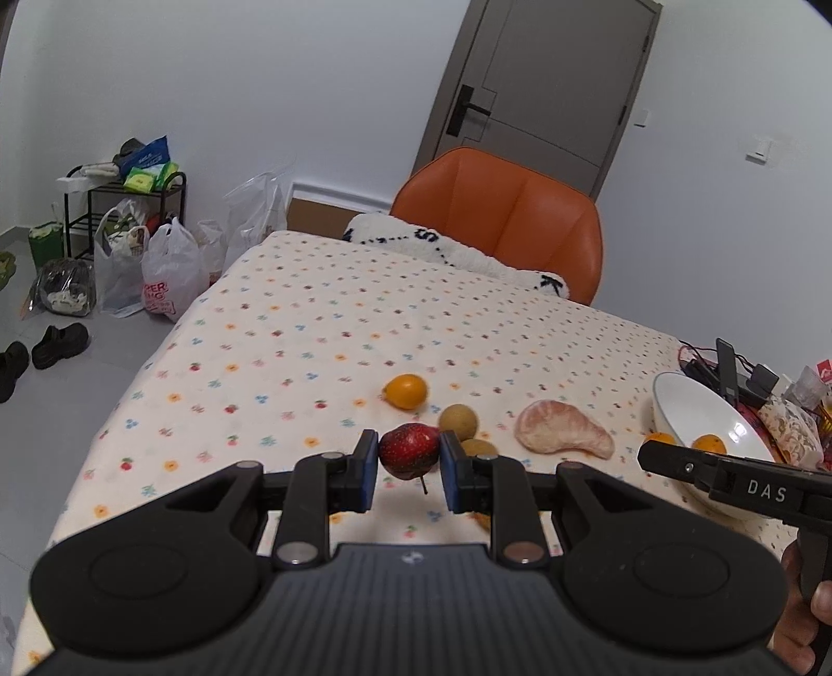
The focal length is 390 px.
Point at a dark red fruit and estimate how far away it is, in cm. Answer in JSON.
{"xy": [410, 453], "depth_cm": 13.9}
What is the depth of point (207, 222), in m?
1.43
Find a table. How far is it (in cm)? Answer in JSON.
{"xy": [333, 323], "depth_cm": 31.7}
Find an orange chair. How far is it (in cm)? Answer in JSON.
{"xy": [499, 219], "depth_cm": 82.6}
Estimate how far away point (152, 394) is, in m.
0.19
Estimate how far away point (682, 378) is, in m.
0.36
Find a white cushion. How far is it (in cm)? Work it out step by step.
Position in the image: (453, 255)
Edge pixels: (348, 222), (563, 280)
Apparent size = sqrt((563 - 348)**2 + (280 - 222)**2) = 223 px
Physical size ~ 45.9 cm
Distance = focal length * physical size / apparent size = 390 * 45.9 / 223 = 80.3 cm
